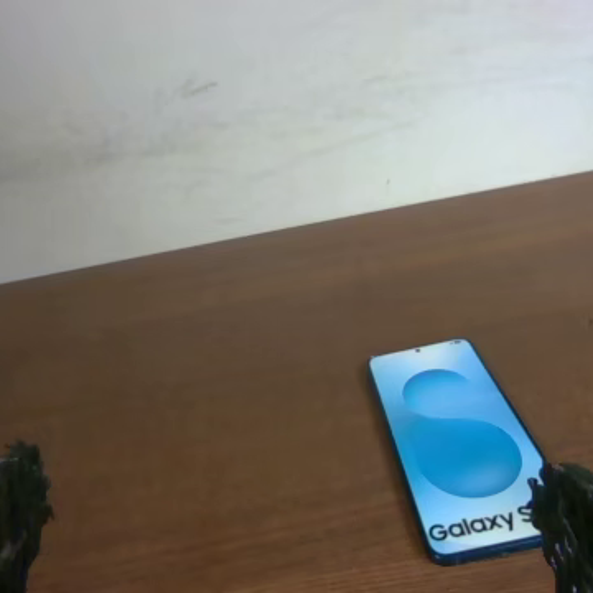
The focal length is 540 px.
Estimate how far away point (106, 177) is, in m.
0.576
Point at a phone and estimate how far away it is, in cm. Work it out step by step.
Location: (470, 455)
Edges: (402, 468), (525, 429)
Span in the image = √((525 - 402)² + (468 - 429)²) = 129 px
True span ≈ 7.4 cm
Depth = focal length · true span / span in the image = 540 · 7.4 / 129 = 31.0 cm
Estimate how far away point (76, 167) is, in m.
0.568
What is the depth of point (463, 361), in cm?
36.1
